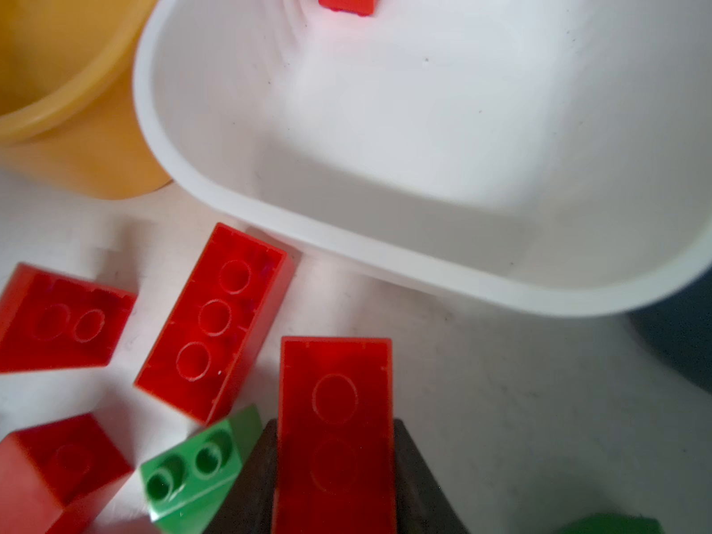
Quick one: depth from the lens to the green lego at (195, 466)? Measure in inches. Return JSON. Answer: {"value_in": 4}
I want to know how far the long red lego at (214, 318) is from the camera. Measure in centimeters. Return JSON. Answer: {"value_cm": 11}
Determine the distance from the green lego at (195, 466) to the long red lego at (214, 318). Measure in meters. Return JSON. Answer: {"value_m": 0.04}
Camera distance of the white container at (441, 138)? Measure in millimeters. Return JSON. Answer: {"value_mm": 149}
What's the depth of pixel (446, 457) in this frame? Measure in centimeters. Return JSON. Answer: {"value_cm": 12}
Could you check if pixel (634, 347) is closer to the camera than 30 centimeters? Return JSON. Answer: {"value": true}
